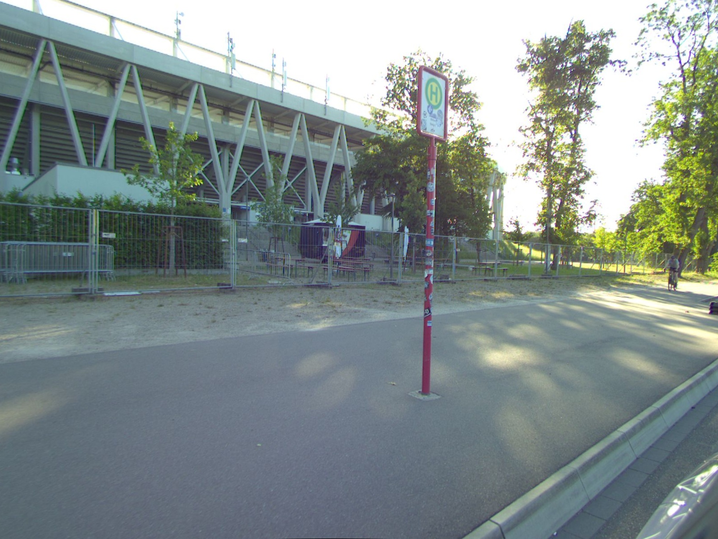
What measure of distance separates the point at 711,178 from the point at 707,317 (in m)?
28.4

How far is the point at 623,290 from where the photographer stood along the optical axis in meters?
19.6

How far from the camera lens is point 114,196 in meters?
14.8

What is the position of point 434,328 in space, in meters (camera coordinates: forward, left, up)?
(8.14, -1.35, -1.01)

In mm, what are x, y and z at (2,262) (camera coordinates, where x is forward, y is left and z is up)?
(12313, 10334, 194)

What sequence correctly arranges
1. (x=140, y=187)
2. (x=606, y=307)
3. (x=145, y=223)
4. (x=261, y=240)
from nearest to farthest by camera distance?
(x=606, y=307), (x=145, y=223), (x=140, y=187), (x=261, y=240)

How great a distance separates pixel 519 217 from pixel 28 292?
4501cm

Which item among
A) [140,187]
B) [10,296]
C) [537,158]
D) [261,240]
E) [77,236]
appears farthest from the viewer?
[261,240]

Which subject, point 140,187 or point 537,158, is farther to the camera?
point 537,158

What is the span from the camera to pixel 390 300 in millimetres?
11665

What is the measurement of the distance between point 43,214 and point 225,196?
44189 millimetres

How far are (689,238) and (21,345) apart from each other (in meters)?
40.7

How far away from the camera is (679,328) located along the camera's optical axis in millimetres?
9439

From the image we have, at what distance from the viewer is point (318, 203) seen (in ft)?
223

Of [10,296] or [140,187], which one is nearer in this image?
[10,296]

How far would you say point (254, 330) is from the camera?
23.2 ft

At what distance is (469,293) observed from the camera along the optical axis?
14.5 m

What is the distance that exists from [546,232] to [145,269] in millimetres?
29478

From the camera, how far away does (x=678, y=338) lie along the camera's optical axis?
816 centimetres

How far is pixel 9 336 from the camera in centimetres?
572

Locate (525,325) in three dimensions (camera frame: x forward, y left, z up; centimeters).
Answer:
(895, -325, -105)

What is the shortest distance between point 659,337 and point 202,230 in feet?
50.2

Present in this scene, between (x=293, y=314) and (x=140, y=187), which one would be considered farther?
(x=140, y=187)
